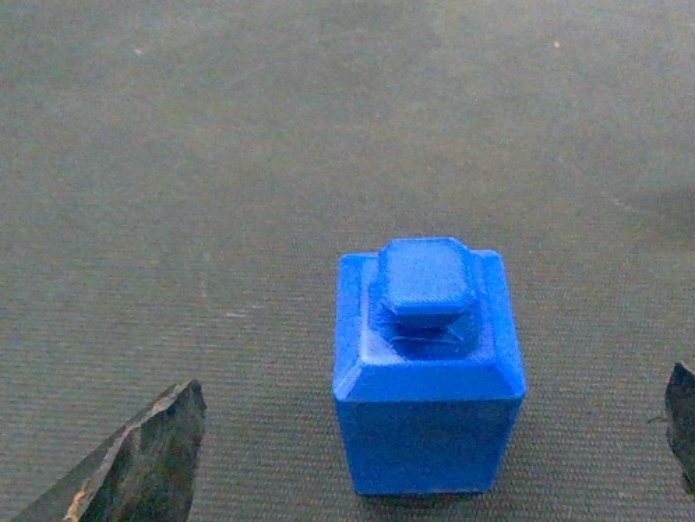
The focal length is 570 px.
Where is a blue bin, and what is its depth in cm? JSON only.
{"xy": [427, 370], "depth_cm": 13.0}
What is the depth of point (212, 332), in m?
0.23
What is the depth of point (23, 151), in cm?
31.7
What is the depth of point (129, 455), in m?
0.08
